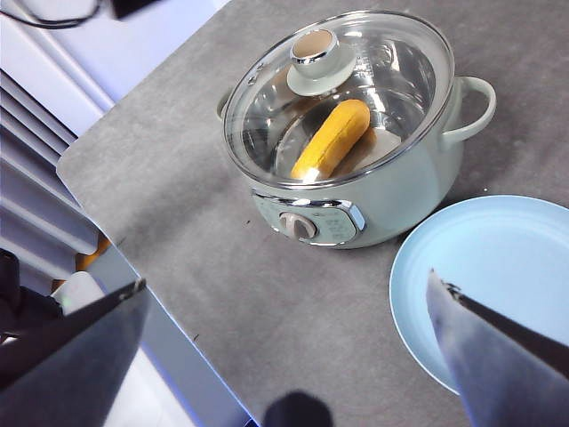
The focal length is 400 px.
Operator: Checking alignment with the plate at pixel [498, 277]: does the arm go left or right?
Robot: Confirmed: right.
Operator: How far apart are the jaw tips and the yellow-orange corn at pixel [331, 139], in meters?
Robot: I'd put it at 0.328 m.
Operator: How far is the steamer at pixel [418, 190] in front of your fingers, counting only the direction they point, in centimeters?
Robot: 24.6 cm in the pointing direction.
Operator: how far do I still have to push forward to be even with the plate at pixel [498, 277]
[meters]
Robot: 0.218 m in the pointing direction.
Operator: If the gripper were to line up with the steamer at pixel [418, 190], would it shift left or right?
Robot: Right!
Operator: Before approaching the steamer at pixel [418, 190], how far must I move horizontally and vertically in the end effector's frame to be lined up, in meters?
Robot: Go 0.120 m to the right and 0.046 m down.
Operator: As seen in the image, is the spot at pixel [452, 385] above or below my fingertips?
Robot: The spot at pixel [452, 385] appears below the fingertips in the image.
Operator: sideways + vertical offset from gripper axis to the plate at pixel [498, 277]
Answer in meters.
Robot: Aligning the claw with the plate at pixel [498, 277] in the tool frame takes 0.196 m to the right and 0.123 m down.
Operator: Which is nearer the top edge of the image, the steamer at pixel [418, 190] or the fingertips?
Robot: The steamer at pixel [418, 190] is nearer the top of the image than the fingertips.
